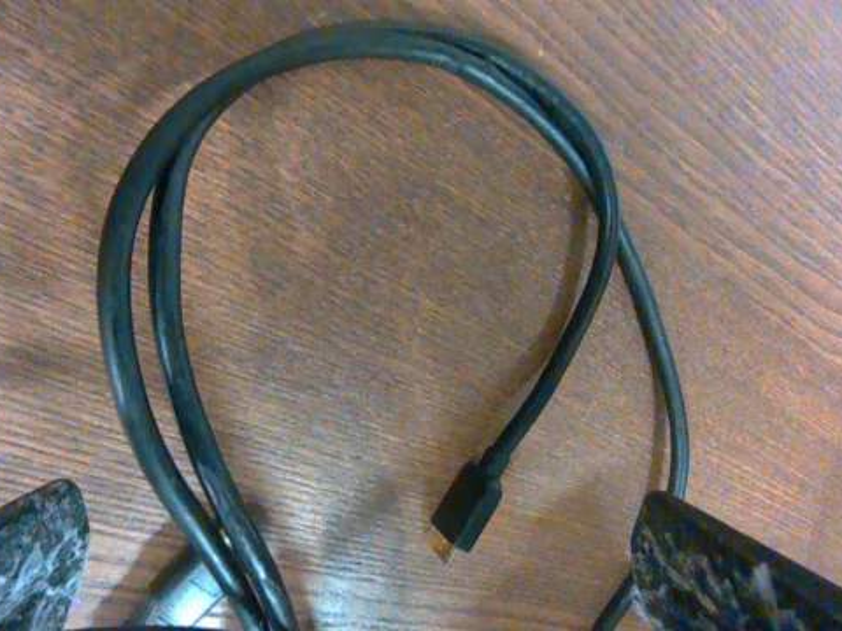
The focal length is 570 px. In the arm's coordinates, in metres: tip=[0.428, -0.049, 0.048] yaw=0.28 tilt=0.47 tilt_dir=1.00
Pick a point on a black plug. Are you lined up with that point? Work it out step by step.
Black plug: at (469, 502)
Where the gripper would land: (289, 413)
Error right in the image ~ 0.051 m
Error up in the image ~ -0.030 m
Image right, in the arm's axes = (cos(yaw), sin(yaw)) = (cos(0.28), sin(0.28)) = (0.961, 0.276)
Image up, in the arm's axes = (-sin(yaw), cos(yaw)) = (-0.276, 0.961)
Move = error right * image right + error up * image up = 0.051 * (0.961, 0.276) + (-0.030) * (-0.276, 0.961) = (0.057, -0.015) m
Goal = tip + move = (0.428, -0.049) + (0.057, -0.015) = (0.485, -0.064) m
Length of the move = sqrt(0.057**2 + (-0.015)**2) = 0.059 m
Lined up (within 0.02 m)? 0.059 >= 0.02, so no
